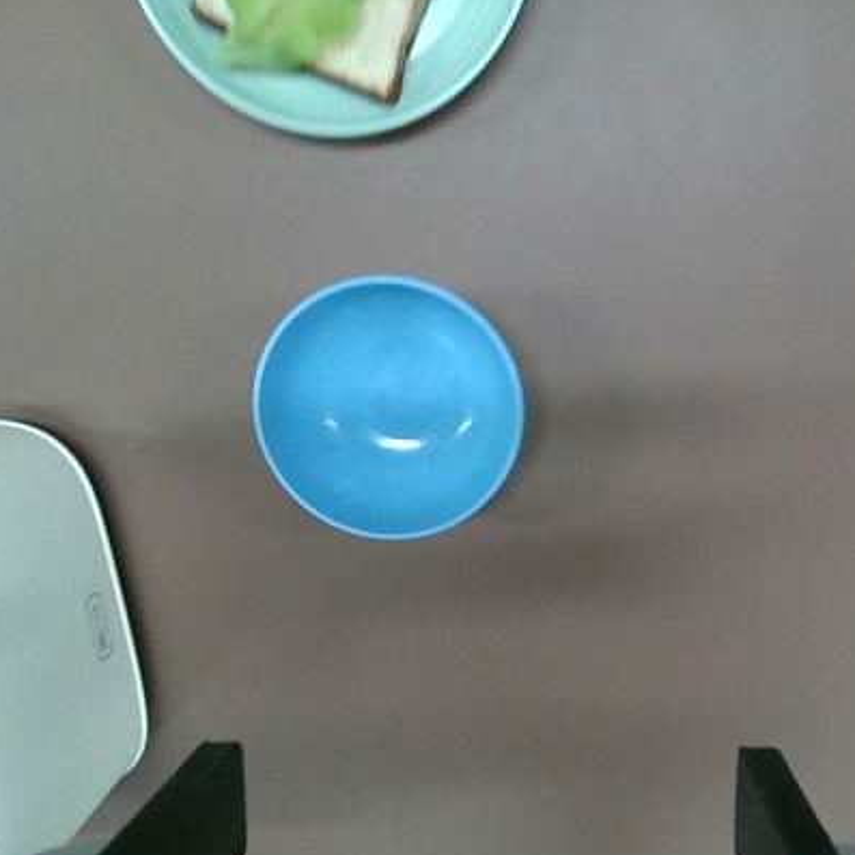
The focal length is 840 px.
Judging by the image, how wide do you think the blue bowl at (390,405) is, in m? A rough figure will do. 0.13 metres
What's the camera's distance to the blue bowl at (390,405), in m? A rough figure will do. 0.46 metres
